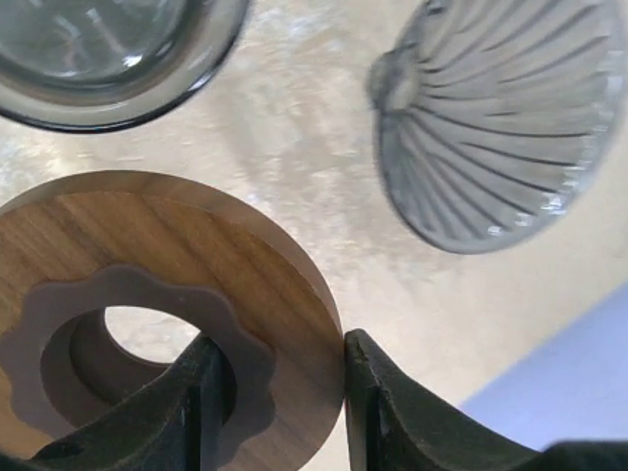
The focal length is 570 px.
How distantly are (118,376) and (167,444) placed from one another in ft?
0.288

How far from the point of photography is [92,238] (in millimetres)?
114

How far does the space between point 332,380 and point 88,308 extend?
0.059 m

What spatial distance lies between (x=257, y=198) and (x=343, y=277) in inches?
2.76

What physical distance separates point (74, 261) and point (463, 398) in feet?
1.088

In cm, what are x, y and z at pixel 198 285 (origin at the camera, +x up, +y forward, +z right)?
(-1.1, 12.0, -2.5)

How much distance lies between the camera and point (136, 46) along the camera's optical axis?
9.17 inches

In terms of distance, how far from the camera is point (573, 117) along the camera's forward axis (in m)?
0.239

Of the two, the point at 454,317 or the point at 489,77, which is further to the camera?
the point at 454,317

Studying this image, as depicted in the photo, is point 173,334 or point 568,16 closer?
point 568,16

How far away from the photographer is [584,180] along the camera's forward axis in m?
0.242

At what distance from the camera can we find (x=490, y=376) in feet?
1.288

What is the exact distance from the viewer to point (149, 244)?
0.116 m

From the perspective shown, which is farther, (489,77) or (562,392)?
(562,392)

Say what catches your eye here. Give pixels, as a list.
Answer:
- ribbed glass cone (503, 92)
- wooden ring (78, 272)

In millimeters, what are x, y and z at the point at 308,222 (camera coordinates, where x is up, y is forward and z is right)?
(6, 293, -3)

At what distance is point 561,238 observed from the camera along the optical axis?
1.212ft

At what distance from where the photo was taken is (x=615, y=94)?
23.0 cm
